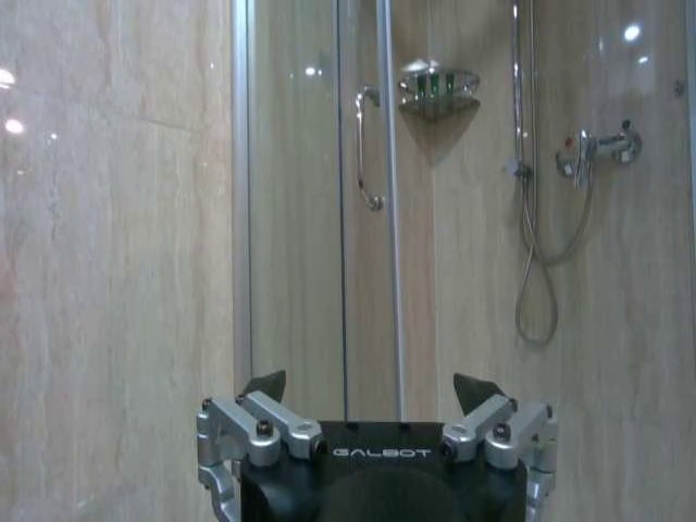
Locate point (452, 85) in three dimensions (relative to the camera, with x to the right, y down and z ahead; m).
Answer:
(0.384, -0.513, 1.339)

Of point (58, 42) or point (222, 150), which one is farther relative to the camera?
point (222, 150)

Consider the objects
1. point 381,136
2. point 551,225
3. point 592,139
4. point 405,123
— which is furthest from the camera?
point 405,123

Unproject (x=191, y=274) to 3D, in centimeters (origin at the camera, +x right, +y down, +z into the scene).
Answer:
(-37.4, 1.5, 83.2)

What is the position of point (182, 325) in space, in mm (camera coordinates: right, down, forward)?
(-389, 103, 814)

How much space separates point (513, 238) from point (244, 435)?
1.245 m

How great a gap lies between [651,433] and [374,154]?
980 millimetres

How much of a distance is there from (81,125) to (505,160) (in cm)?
121.6

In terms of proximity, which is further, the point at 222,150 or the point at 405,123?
the point at 405,123

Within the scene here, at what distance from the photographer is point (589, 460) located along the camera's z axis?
1055 millimetres

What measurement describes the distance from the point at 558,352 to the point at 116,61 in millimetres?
1324

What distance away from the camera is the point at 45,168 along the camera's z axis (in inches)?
26.40

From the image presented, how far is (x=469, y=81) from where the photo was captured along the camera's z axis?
133.0cm

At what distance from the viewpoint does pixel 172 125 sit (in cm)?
81.2

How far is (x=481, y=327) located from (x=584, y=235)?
406mm

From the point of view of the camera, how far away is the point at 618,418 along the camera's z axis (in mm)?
1008

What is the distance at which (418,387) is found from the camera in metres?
1.344

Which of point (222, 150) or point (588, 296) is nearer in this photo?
point (222, 150)

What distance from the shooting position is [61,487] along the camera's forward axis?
673 millimetres

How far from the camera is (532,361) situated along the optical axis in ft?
3.856

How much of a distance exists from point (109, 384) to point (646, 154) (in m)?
1.398

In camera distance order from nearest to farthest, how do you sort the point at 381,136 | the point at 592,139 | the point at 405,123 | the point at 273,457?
the point at 273,457 → the point at 381,136 → the point at 592,139 → the point at 405,123

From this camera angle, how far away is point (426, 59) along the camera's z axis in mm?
1464
